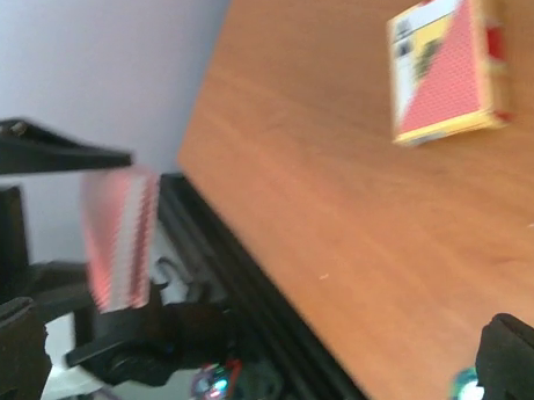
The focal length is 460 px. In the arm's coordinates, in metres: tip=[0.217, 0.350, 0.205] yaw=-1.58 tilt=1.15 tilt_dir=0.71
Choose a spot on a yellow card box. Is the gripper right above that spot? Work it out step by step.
Yellow card box: at (447, 57)
Where the gripper would land: right of the image
Gap right in the image ≈ -0.055 m
Gap up in the image ≈ 0.152 m
Image right, in the arm's axes = (cos(yaw), sin(yaw)) = (cos(-1.58), sin(-1.58)) = (-0.009, -1.000)
Image up, in the arm's axes = (-sin(yaw), cos(yaw)) = (1.000, -0.009)
Move = gap right · image right + gap up · image up = -0.055 · (-0.009, -1.000) + 0.152 · (1.000, -0.009) = (0.152, 0.054) m
Target = tip + move = (0.217, 0.350) + (0.152, 0.054) = (0.369, 0.404) m
Distance to move = √(0.152² + 0.054²) = 0.161 m
Lined up (within 0.02 m)? 0.161 ≥ 0.02, so no
